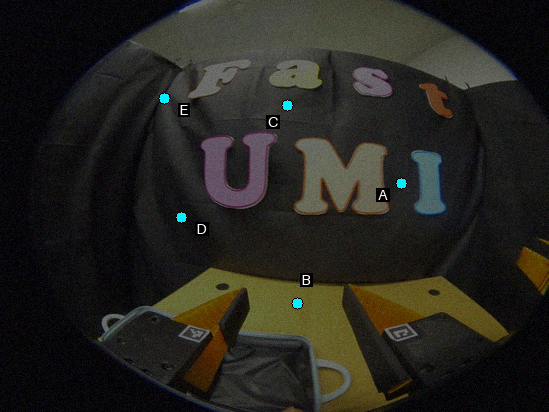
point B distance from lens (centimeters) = 51.5
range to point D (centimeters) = 74.2
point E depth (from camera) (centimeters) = 67.3
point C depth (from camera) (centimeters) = 59.5
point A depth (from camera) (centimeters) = 54.1
